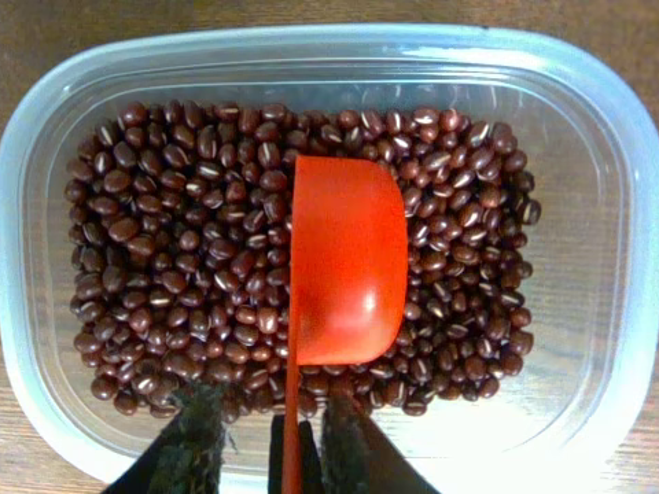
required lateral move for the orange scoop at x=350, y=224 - Right
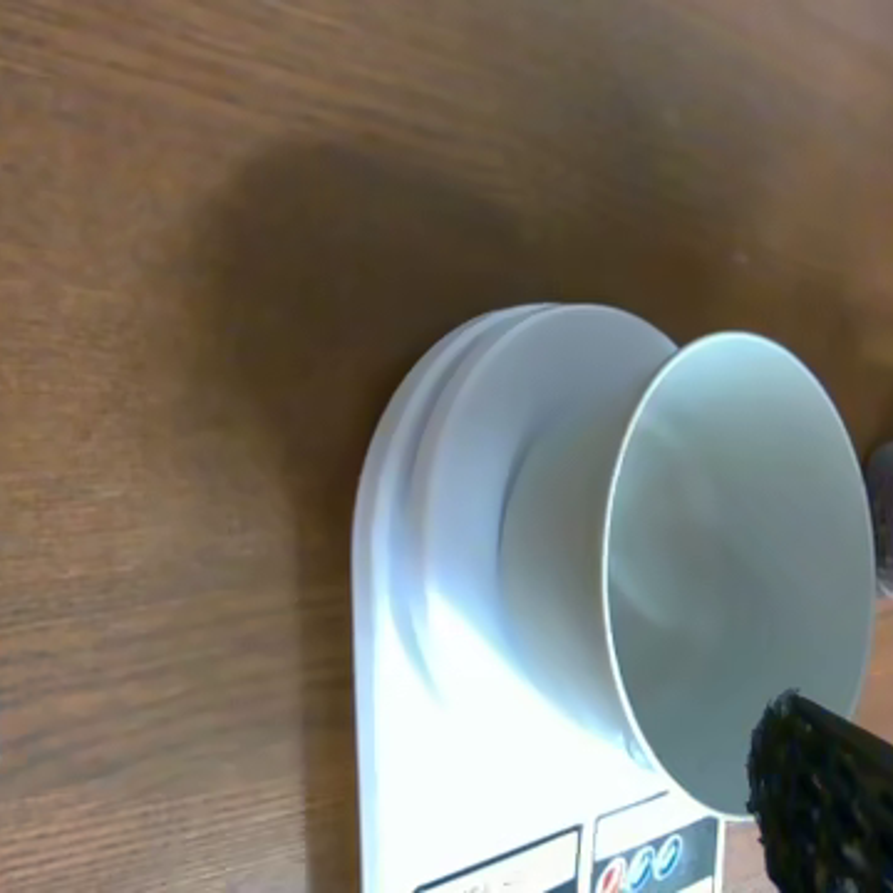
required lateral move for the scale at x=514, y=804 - Right
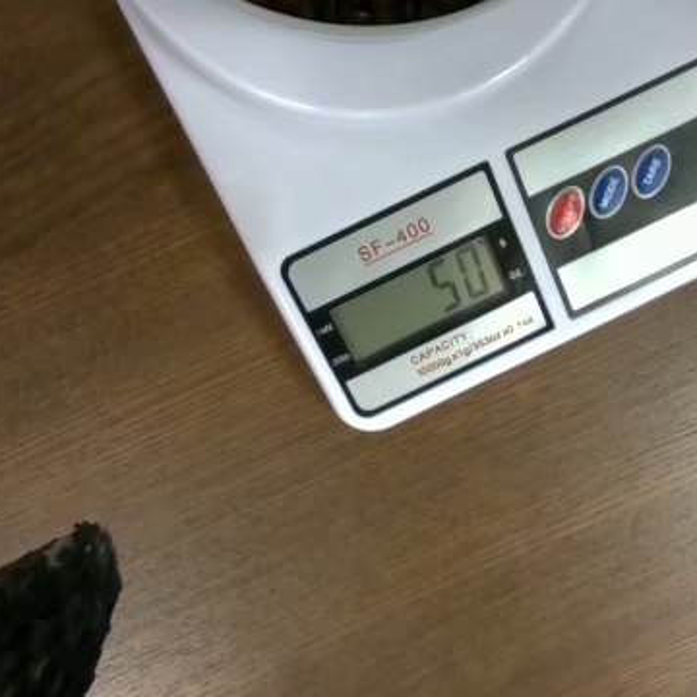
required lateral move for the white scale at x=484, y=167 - Right
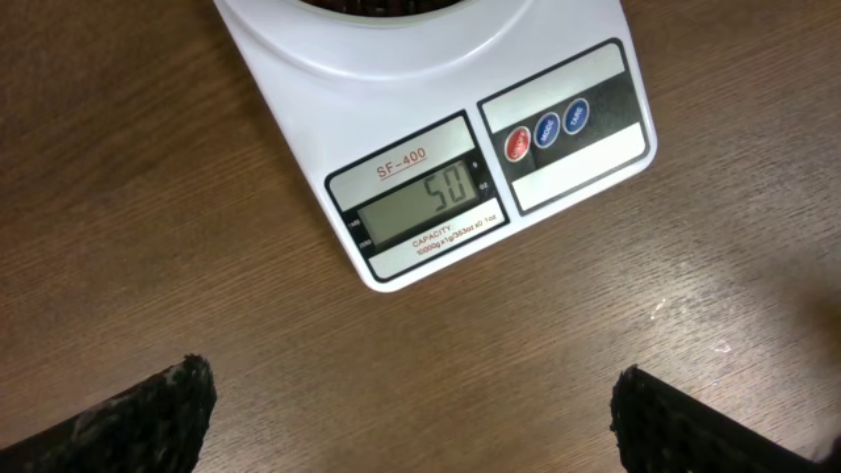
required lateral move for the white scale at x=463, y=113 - Right
